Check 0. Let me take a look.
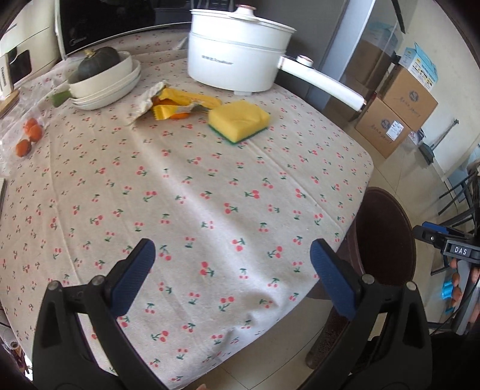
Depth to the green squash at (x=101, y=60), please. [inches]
8.8 inches.
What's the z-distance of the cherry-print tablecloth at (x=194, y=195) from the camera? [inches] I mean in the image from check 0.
8.3 inches.
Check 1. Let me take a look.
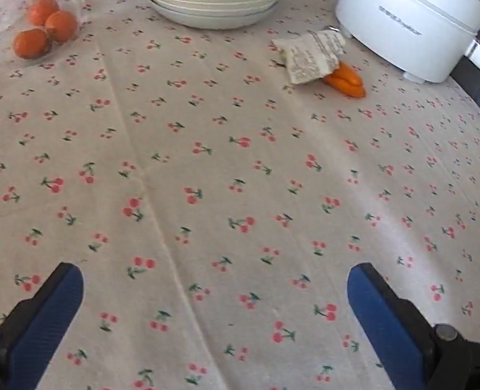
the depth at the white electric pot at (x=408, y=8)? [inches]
12.2 inches.
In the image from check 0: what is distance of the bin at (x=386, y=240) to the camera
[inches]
14.0 inches.
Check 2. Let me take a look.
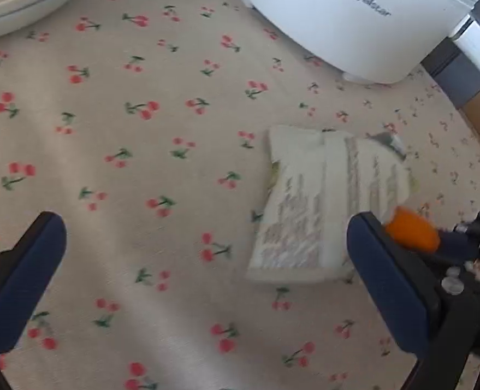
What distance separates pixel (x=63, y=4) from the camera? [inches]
6.2 inches.
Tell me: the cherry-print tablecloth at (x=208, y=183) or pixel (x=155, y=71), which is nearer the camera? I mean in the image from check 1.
The cherry-print tablecloth at (x=208, y=183).
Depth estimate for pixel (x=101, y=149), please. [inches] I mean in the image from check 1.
8.9 inches.
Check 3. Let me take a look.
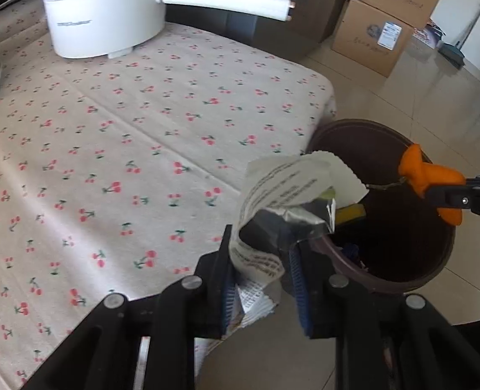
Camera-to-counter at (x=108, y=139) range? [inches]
9.6 inches.
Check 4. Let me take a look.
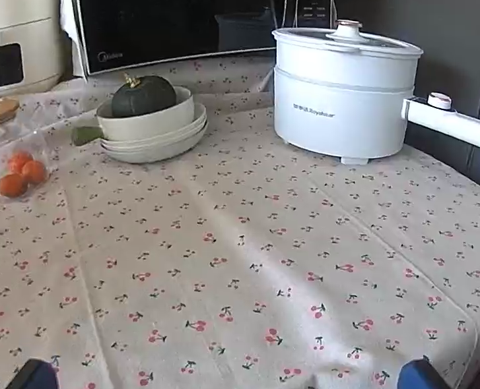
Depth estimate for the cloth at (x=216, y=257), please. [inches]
16.2 inches.
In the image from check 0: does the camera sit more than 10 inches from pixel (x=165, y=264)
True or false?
False.
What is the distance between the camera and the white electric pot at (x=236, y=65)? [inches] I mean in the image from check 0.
11.8 inches.
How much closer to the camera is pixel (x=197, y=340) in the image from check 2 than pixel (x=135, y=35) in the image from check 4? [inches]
18.7 inches.
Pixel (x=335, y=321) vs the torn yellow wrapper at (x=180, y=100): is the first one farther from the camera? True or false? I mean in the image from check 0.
True.
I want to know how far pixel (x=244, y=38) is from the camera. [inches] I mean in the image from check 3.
19.5 inches.
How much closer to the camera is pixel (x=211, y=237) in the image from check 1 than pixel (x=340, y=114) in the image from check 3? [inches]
22.8 inches.
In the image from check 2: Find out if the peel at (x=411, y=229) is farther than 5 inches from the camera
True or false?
True.
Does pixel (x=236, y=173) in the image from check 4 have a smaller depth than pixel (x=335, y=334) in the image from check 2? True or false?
False.
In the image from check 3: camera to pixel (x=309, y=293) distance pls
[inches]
2.9 inches.
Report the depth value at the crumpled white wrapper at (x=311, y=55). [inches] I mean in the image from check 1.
11.5 inches.
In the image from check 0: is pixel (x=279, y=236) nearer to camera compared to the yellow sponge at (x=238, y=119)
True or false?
True.
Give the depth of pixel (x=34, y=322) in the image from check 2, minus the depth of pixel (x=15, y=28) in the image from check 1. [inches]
-6.5 inches.
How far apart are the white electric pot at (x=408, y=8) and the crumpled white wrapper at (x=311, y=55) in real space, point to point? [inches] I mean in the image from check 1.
6.8 inches.
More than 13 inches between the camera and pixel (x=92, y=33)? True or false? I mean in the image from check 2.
False.
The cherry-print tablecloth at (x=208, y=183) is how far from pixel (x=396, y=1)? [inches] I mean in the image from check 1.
13.3 inches.
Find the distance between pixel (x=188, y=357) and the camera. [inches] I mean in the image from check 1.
6.7 inches.
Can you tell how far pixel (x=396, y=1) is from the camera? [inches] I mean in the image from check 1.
12.3 inches.
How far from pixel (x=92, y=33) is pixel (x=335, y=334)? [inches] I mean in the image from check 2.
8.8 inches.
